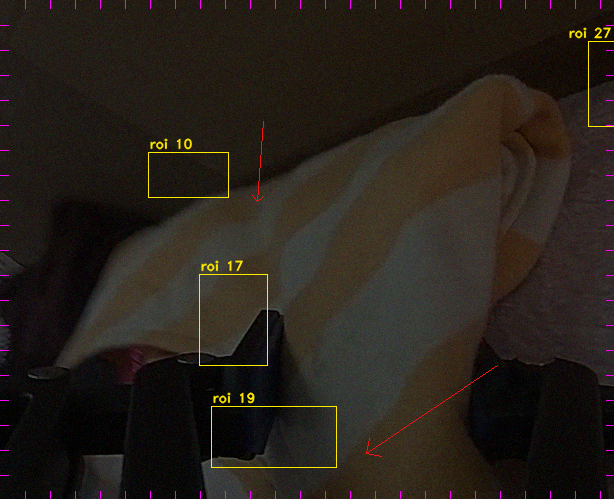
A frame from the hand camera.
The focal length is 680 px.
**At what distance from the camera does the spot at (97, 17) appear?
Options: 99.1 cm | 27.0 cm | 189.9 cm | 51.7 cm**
27.0 cm

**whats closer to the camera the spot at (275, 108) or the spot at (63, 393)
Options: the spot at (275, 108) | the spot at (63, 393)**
the spot at (63, 393)

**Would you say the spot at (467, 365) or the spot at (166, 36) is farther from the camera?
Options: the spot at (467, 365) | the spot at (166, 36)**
the spot at (166, 36)

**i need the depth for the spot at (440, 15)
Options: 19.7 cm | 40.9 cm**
19.7 cm

